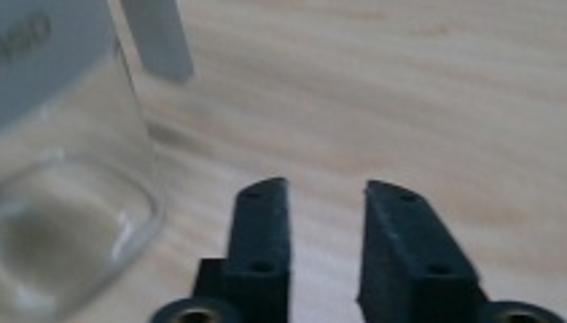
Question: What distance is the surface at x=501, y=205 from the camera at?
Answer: 20.2 centimeters

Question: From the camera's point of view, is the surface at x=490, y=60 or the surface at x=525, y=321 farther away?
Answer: the surface at x=490, y=60

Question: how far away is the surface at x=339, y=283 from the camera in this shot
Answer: 18.4 centimeters

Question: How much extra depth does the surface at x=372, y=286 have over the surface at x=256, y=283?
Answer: 2.2 centimeters

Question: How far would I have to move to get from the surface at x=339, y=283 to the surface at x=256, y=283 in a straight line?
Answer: 11.3 centimeters

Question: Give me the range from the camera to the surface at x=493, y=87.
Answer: 25.1 centimeters

